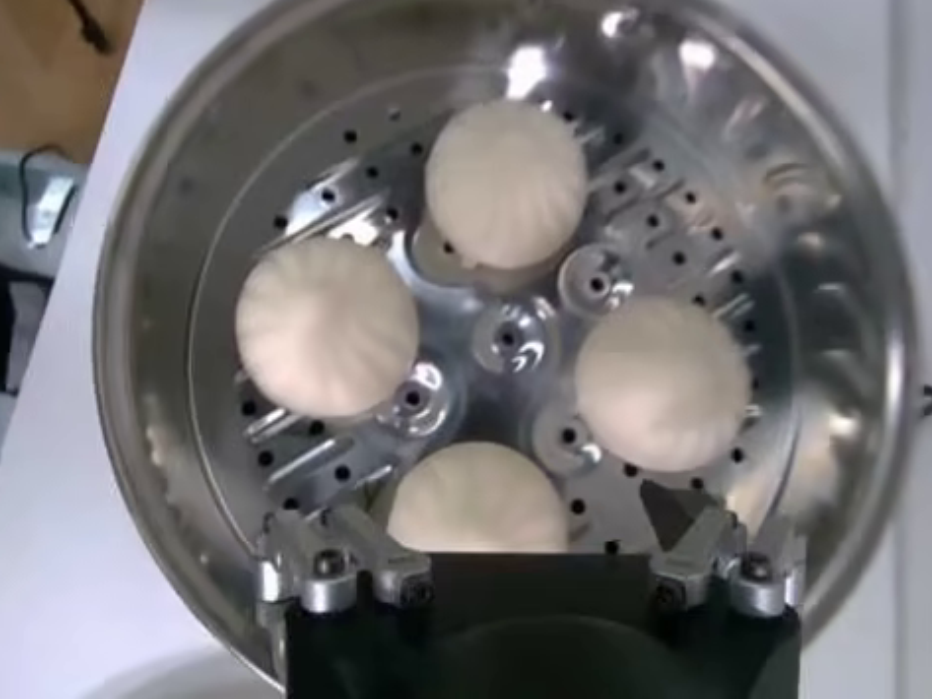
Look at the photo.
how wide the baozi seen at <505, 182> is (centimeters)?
~7.3 centimeters

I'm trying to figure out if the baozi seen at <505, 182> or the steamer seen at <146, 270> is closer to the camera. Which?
The steamer

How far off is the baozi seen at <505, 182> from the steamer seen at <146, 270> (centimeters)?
~14.7 centimeters

